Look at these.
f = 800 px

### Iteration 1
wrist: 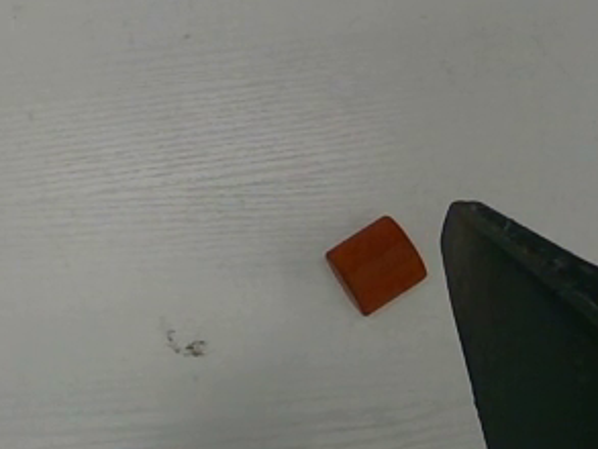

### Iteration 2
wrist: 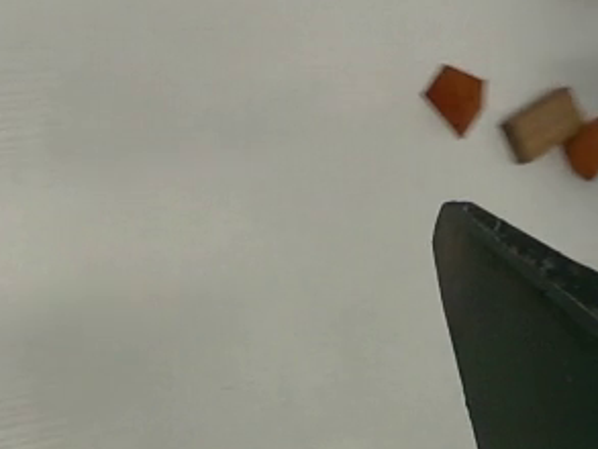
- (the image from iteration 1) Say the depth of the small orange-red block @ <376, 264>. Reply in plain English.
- It's roughly 30.5 cm from the lens.

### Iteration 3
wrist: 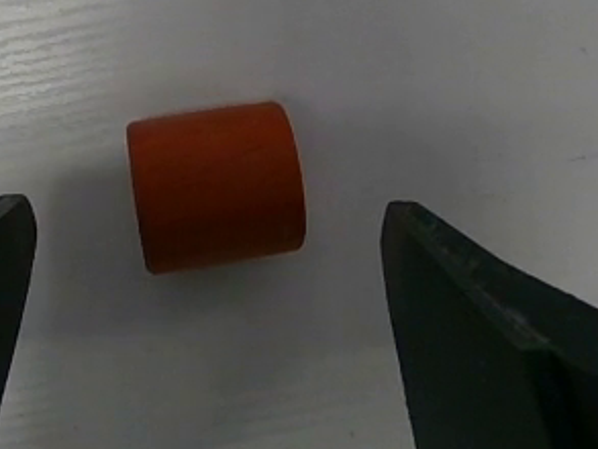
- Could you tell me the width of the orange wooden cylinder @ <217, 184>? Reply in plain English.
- About 3.0 cm across.
